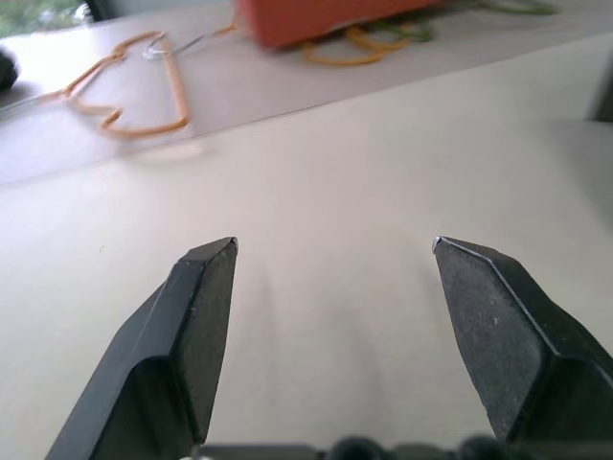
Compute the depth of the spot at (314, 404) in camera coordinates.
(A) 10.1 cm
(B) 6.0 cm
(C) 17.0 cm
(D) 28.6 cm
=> (A) 10.1 cm
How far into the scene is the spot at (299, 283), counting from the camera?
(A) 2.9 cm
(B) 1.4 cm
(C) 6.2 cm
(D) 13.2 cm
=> (D) 13.2 cm
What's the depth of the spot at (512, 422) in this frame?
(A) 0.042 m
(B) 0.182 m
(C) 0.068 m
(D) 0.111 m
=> (C) 0.068 m
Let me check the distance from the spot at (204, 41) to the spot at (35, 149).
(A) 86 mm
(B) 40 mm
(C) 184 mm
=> (C) 184 mm
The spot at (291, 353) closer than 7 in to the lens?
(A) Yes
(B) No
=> (A) Yes
